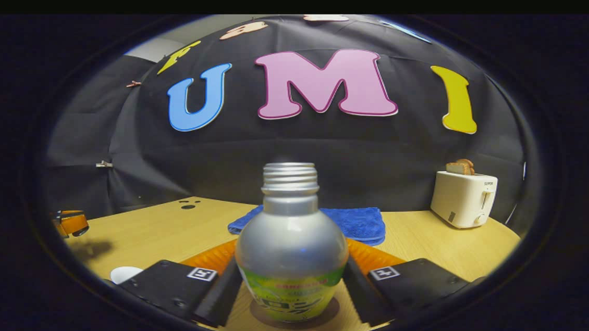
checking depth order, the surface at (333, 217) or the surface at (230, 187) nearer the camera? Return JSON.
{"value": "surface at (333, 217)"}

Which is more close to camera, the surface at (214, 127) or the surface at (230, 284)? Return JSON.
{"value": "surface at (230, 284)"}

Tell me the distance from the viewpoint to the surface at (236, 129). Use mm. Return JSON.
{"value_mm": 478}

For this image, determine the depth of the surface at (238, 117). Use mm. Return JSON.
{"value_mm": 469}

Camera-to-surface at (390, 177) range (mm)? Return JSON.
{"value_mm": 393}

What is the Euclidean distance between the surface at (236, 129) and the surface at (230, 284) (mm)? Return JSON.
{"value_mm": 484}

